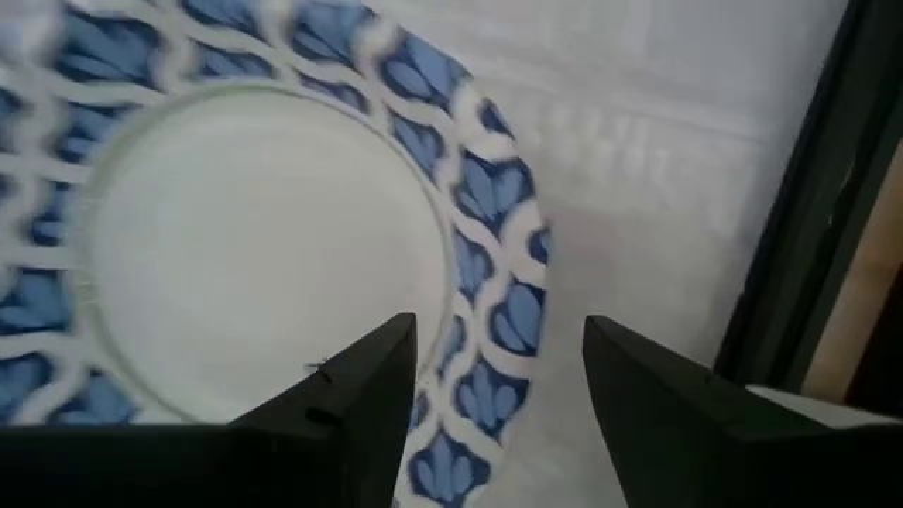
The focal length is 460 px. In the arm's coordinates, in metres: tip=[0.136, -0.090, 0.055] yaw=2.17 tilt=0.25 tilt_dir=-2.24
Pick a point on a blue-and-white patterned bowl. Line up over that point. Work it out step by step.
Blue-and-white patterned bowl: pixel (123, 55)
Where the gripper would land: (501, 312)
Offset right in the image ≈ -0.099 m
Offset up in the image ≈ 0.069 m
Image right, in the arm's axes = (cos(yaw), sin(yaw)) = (cos(2.17), sin(2.17)) = (-0.564, 0.826)
Image up, in the arm's axes = (-sin(yaw), cos(yaw)) = (-0.826, -0.564)
Move = offset right × image right + offset up × image up = -0.099 × (-0.564, 0.826) + 0.069 × (-0.826, -0.564) = (-0.001, -0.121) m
New position = tip + move = (0.136, -0.090) + (-0.001, -0.121) = (0.135, -0.211) m
Length of the move = √((-0.001)² + (-0.121)²) = 0.121 m
Lined up before moving (within 0.02 m)? 0.121 ≥ 0.02, so no
